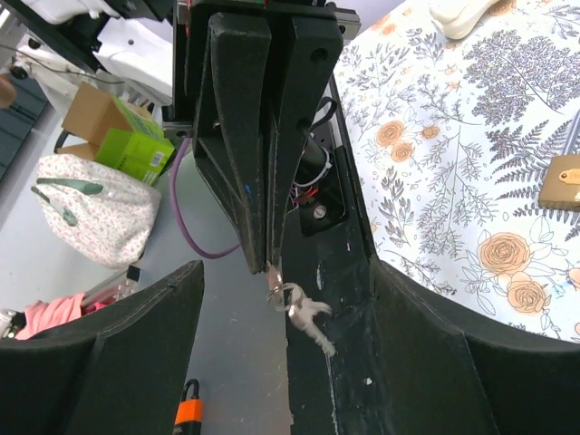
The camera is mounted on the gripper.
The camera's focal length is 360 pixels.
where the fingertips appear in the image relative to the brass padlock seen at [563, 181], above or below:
below
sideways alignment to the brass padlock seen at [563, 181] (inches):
right by 8.8
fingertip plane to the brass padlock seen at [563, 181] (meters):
0.130
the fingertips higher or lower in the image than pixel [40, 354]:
higher
